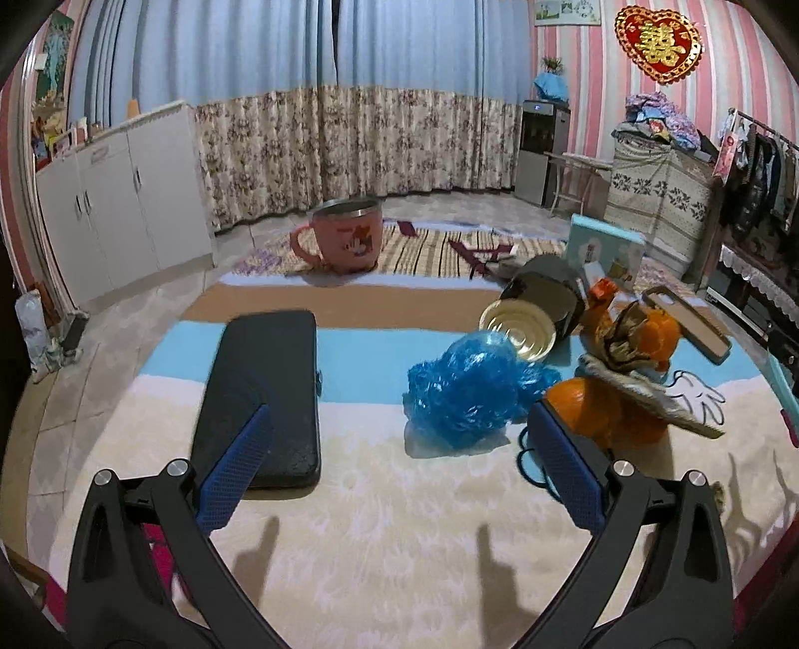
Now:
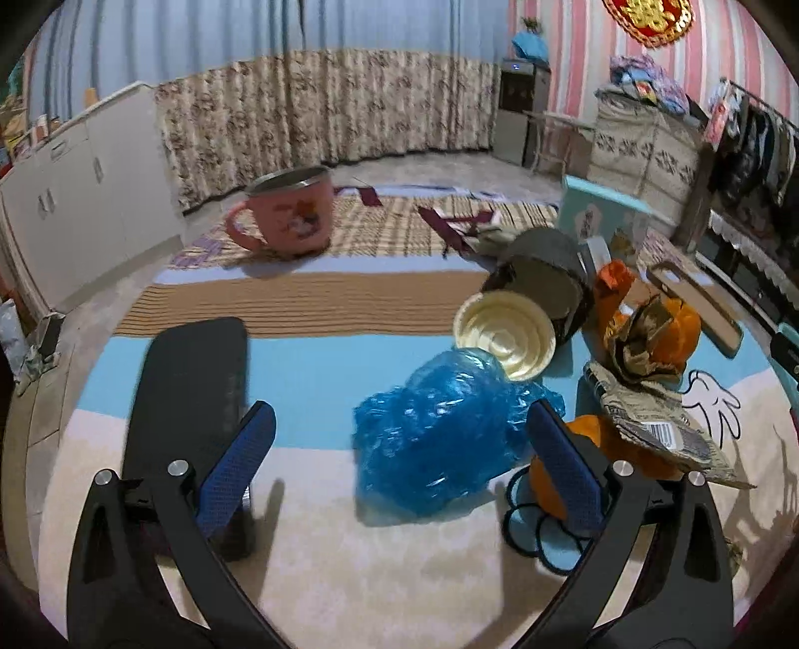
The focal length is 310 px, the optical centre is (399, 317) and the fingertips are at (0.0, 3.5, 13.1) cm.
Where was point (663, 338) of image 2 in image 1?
[644, 336]
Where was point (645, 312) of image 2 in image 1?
[627, 315]
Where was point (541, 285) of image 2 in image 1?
[545, 296]
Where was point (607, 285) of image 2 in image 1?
[596, 296]
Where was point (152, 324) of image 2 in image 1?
[222, 313]
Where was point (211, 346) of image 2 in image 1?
[284, 331]
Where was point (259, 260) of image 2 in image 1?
[316, 273]
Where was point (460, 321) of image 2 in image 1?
[484, 319]
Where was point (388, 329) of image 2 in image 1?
[428, 326]
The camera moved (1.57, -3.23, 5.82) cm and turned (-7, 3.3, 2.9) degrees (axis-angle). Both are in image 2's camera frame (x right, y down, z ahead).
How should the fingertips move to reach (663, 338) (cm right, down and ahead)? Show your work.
In image 1: (644, 336)
Lens distortion: too large to triangulate
Depth ≈ 14.6 cm
Right of the camera ≈ 17.2 cm
Down from the camera ≈ 1.3 cm
From the fingertips = (right, down, depth) - fingertips = (17.2, 1.3, 14.6) - (0.0, 3.5, 13.1) = (17.2, -2.2, 1.5) cm
Would the fingertips close on that exact spot? no
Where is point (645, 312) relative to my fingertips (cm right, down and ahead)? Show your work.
In image 1: (627, 315)
Lens distortion: large, but it has little effect on this depth
Corrected for the turn = (627, 315) rotated by (7, -3.3, -2.9) degrees = (601, 267)
Parallax in y = 267 - 312 = -45 px
Pixels from centre = 267 - 317 = -50 px
Depth = (focal length × move down - pixels from centre × move ahead) / parallax = (310 × (-3.23) - (-50) × 5.82) / (-45) = (-1001.3 - (-291)) / (-45) = -710.3 / (-45) = 15.8 cm
Right of the camera ≈ 16.4 cm
Down from the camera ≈ -0.4 cm
From the fingertips = (right, down, depth) - fingertips = (16.4, -0.4, 15.8) - (0.0, 3.5, 13.1) = (16.4, -3.9, 2.7) cm
Would the fingertips close on that exact spot? no
